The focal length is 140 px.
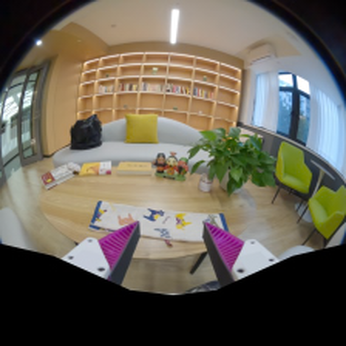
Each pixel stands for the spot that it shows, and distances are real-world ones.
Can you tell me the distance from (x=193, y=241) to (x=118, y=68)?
127.32 inches

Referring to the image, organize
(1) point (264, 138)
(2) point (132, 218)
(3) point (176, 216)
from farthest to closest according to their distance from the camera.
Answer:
(1) point (264, 138) → (3) point (176, 216) → (2) point (132, 218)

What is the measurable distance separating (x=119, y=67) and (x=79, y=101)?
1231mm

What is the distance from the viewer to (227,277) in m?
0.063

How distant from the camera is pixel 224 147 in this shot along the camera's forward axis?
56.7cm

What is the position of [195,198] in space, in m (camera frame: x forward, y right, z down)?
(0.625, 0.105, 0.122)

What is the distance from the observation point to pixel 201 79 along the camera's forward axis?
8.198 ft

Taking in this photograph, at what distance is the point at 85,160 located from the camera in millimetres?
993

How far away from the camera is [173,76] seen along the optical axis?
96.10 inches

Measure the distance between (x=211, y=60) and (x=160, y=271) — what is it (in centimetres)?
349.0

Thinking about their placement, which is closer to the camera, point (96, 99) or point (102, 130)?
point (102, 130)

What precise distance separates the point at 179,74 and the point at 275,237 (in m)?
3.317

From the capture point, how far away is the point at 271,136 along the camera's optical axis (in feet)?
5.897

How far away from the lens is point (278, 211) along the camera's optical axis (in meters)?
1.286

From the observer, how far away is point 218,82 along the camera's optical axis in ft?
7.922

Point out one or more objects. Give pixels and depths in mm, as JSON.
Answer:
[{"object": "white towel", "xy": [142, 218], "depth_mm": 462}, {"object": "white sofa", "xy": [124, 148], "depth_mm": 1303}, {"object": "round wooden table", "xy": [62, 213], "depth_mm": 379}, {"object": "potted green plant", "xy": [235, 156], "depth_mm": 522}]

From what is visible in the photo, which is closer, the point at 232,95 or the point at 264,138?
the point at 264,138

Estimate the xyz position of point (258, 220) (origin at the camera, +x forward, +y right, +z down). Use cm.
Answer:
(115.4, 90.6, 50.4)
